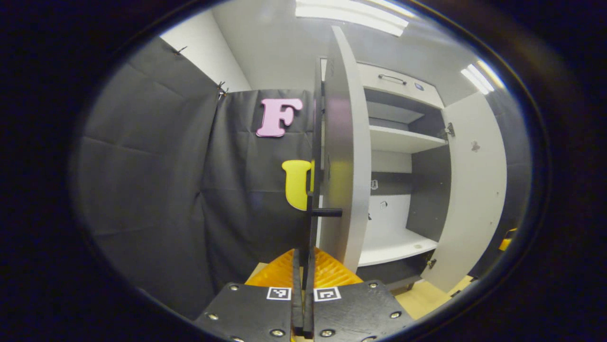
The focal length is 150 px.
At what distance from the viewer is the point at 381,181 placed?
71.3 centimetres

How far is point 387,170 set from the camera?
27.94 inches

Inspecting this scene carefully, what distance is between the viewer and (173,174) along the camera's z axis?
60.3 centimetres

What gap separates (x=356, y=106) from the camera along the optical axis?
0.136 meters

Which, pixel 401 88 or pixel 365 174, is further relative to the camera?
pixel 401 88

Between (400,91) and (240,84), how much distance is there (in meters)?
2.325

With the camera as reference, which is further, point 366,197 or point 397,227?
point 397,227

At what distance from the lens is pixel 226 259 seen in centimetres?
87.9

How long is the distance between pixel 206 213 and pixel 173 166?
0.441 meters

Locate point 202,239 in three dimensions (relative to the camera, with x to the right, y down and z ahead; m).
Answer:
(-0.685, 0.505, 0.784)

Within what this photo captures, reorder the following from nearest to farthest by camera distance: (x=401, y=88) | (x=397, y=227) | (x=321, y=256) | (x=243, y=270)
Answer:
(x=321, y=256) < (x=401, y=88) < (x=397, y=227) < (x=243, y=270)

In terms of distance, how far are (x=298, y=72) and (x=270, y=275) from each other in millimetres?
2700

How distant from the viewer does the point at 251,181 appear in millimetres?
913

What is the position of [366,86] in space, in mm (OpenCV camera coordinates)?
(216, -336, 395)

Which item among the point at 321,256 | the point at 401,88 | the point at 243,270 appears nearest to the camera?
the point at 321,256

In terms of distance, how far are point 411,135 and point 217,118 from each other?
1139 mm

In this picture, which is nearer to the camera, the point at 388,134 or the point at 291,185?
the point at 388,134

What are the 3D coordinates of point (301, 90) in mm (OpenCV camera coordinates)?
(-4, -717, 976)

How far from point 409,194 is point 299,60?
2334 mm

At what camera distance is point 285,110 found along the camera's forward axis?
0.945 m

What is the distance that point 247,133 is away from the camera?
36.30 inches

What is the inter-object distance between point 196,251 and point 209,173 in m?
0.620

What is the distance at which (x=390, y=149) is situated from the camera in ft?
2.209
